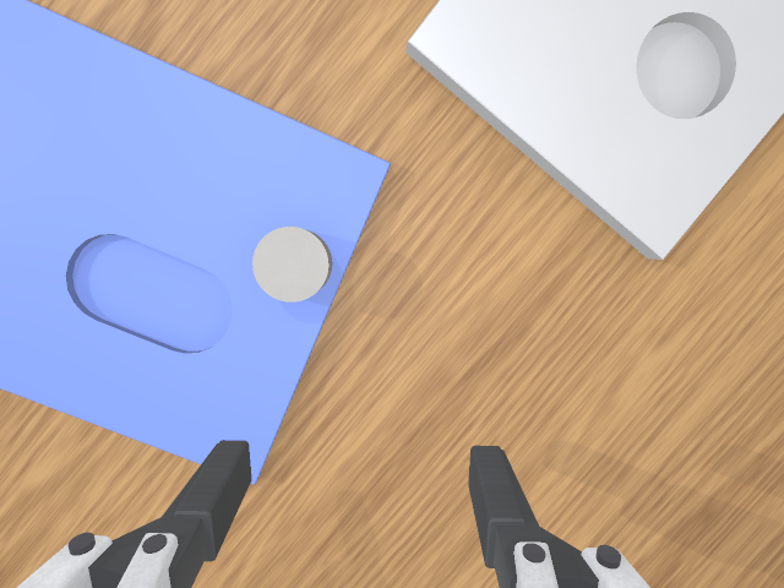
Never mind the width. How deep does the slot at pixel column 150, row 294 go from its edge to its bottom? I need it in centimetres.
0.5 cm
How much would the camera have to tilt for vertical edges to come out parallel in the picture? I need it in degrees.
84 deg
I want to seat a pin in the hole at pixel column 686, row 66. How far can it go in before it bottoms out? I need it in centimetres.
0.9 cm
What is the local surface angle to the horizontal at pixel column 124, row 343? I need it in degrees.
0 deg
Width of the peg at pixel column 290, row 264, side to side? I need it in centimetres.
3.0 cm
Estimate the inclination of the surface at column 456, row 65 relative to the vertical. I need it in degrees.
90 deg
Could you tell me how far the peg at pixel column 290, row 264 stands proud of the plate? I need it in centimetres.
1.8 cm
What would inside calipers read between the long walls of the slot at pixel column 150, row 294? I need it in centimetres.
3.9 cm
